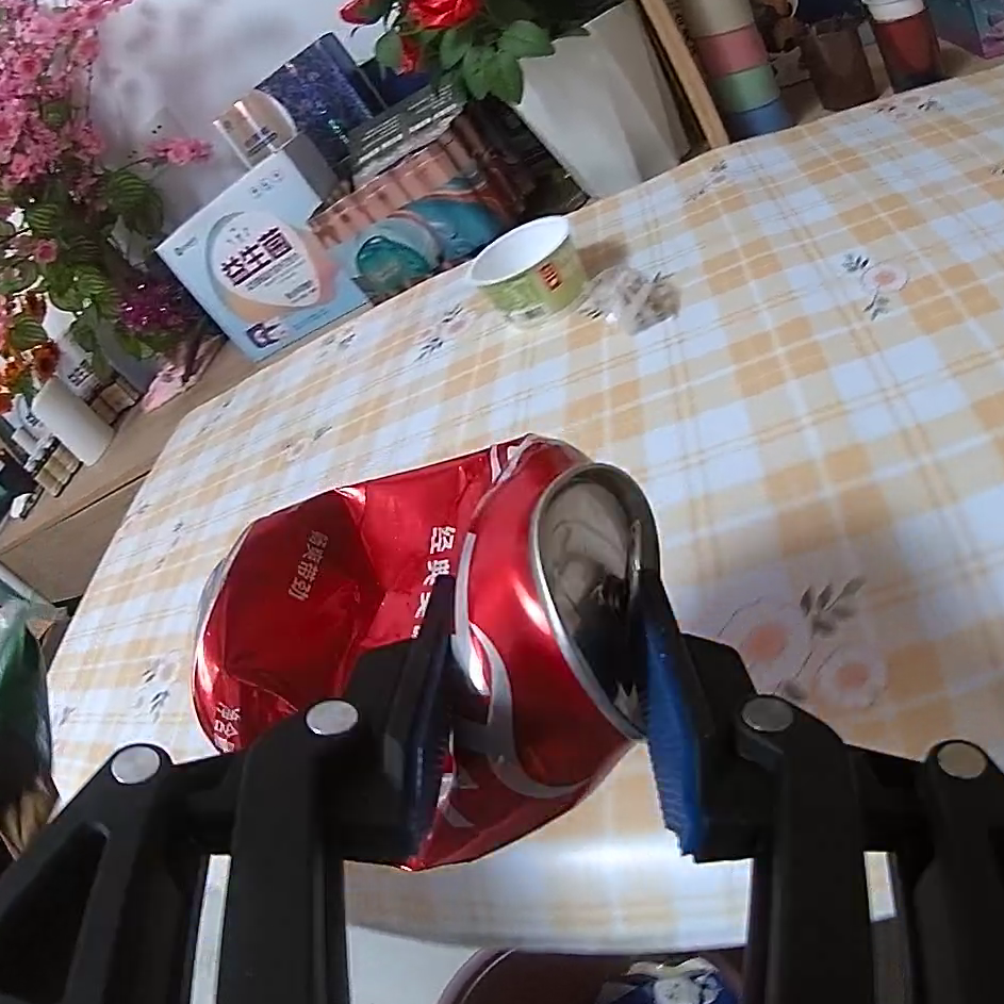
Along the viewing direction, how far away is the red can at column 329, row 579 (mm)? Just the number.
142

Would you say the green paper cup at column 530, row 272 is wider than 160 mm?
No.

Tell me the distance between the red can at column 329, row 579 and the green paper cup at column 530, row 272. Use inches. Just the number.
13.5

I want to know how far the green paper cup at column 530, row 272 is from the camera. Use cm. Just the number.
45.0

